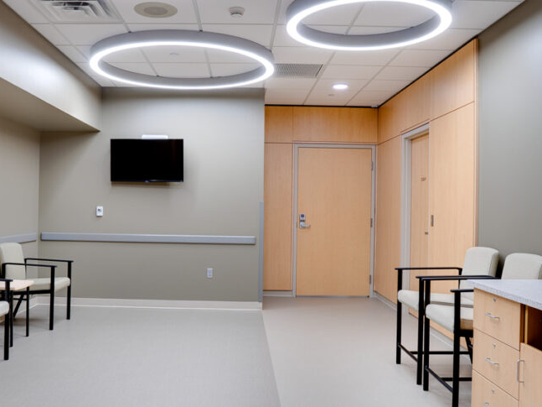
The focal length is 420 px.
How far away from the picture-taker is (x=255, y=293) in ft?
17.2

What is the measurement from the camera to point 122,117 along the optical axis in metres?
5.18

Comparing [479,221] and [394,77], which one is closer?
[479,221]

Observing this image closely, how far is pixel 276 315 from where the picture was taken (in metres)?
5.02

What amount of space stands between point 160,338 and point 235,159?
2.33 m

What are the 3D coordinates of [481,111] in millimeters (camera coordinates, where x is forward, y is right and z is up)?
(3658, 1737, 765)

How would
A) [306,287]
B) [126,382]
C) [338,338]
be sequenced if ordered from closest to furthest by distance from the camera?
[126,382] → [338,338] → [306,287]

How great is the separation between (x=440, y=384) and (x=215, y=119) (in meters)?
3.68

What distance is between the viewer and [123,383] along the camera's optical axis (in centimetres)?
296

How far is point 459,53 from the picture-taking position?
155 inches

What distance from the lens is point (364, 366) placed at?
351cm

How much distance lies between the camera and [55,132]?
5151 mm

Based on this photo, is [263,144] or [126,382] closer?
[126,382]

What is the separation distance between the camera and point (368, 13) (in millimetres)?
3281

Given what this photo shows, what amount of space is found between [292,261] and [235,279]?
116 cm

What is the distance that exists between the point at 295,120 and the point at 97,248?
322 cm

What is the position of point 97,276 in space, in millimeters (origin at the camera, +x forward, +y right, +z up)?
(5145, -2165, -910)

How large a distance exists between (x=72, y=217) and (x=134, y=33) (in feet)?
8.52

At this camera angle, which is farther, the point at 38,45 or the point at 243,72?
the point at 243,72

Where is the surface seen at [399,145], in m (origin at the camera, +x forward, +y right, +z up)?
(5.44, 1.59, 0.72)

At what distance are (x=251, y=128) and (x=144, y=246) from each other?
198cm

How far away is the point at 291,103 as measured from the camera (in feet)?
19.8

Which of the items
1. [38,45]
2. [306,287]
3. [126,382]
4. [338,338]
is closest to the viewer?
[126,382]
